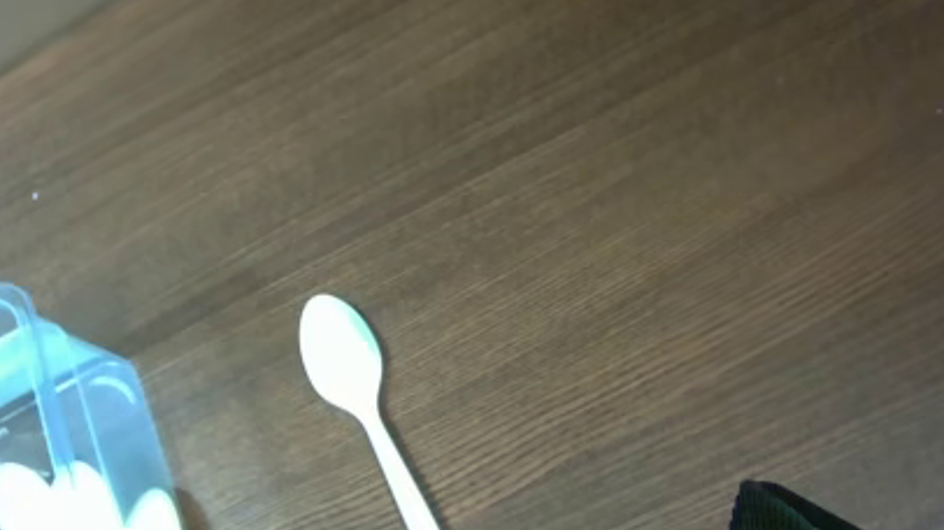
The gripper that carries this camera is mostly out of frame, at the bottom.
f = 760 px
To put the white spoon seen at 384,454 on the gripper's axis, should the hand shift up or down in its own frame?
down
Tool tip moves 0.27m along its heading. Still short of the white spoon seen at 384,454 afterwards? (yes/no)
no
